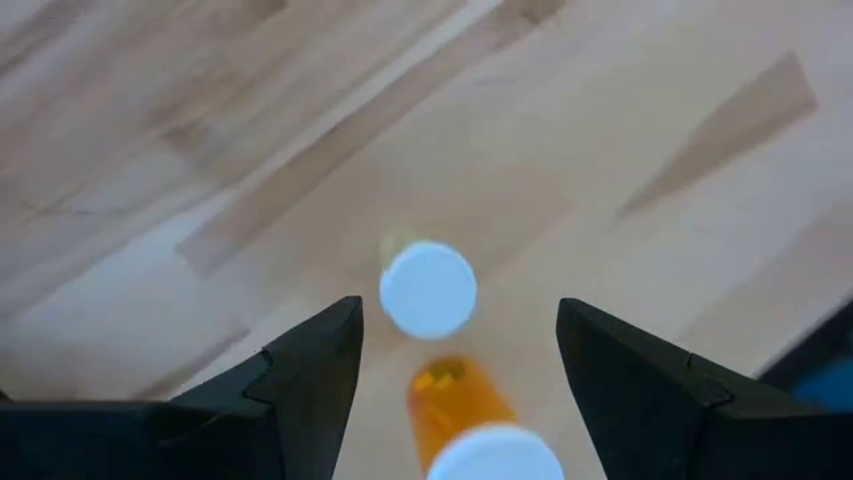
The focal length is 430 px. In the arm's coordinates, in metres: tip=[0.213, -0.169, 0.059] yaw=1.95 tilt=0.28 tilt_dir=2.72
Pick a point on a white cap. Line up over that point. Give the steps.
White cap: pixel (428, 282)
Where the gripper would land: (448, 295)
Offset right in the picture ≈ -0.006 m
Offset up in the picture ≈ 0.004 m
Picture right, in the arm's axes = (cos(yaw), sin(yaw)) = (cos(1.95), sin(1.95)) = (-0.370, 0.929)
Picture up, in the arm's axes = (-sin(yaw), cos(yaw)) = (-0.929, -0.370)
Move = offset right * picture right + offset up * picture up = -0.006 * (-0.370, 0.929) + 0.004 * (-0.929, -0.370) = (-0.001, -0.007) m
Target = tip + move = (0.213, -0.169) + (-0.001, -0.007) = (0.212, -0.176) m
Length of the move = sqrt((-0.001)^2 + (-0.007)^2) = 0.007 m
Lined up already (within 0.02 m)? 0.007 < 0.02, so yes
